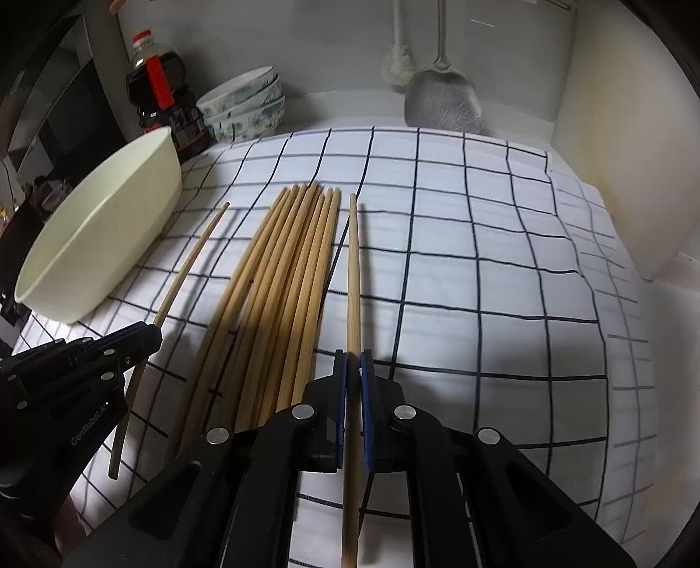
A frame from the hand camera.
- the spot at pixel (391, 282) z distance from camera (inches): 6
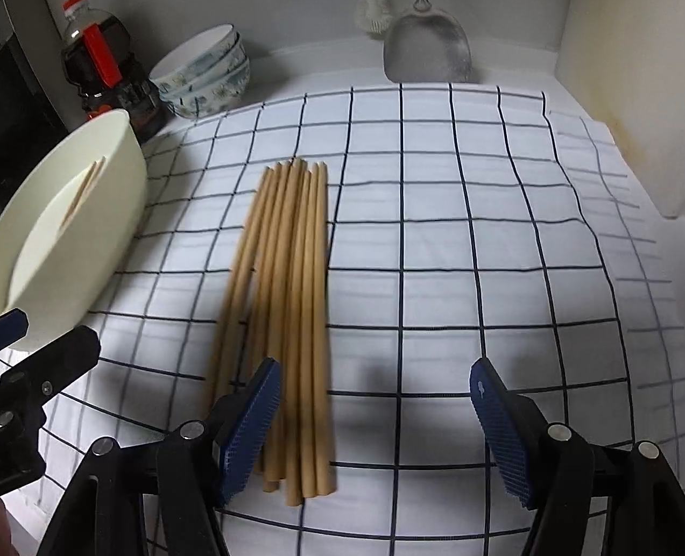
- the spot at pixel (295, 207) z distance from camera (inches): 10
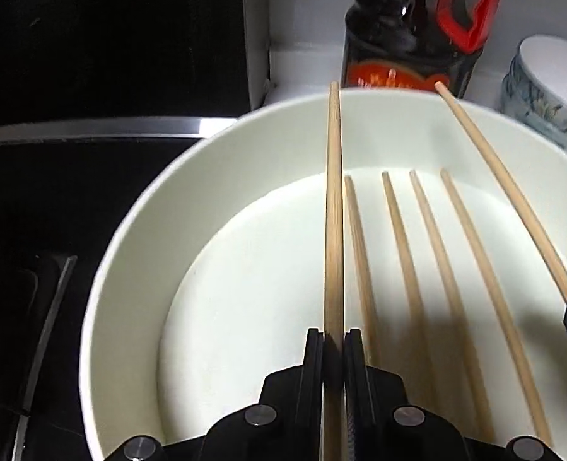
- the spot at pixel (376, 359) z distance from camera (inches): 7
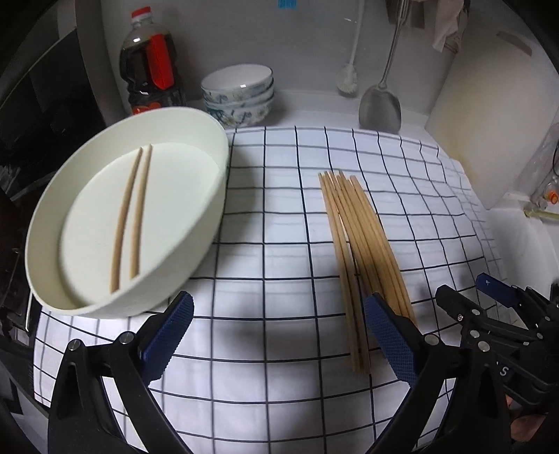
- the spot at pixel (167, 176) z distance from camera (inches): 9
